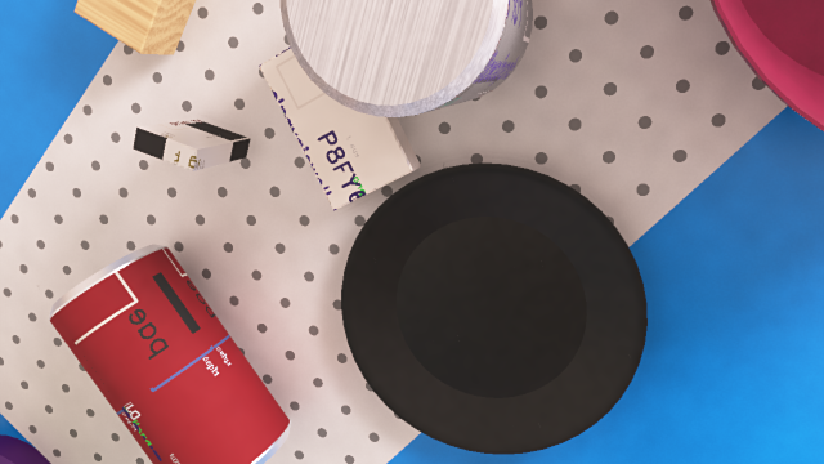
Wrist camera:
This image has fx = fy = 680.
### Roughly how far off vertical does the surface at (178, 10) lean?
0 degrees

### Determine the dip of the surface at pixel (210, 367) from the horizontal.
67 degrees

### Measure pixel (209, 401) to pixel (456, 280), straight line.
13.3 cm

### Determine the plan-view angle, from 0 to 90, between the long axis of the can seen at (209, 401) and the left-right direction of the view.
55 degrees

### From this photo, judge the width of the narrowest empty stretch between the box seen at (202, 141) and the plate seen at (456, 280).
7.2 cm

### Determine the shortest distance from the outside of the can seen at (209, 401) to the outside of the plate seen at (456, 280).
4.7 cm

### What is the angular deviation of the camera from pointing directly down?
19 degrees

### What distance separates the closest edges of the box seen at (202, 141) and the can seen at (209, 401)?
5.2 cm

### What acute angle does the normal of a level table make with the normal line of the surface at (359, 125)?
0 degrees

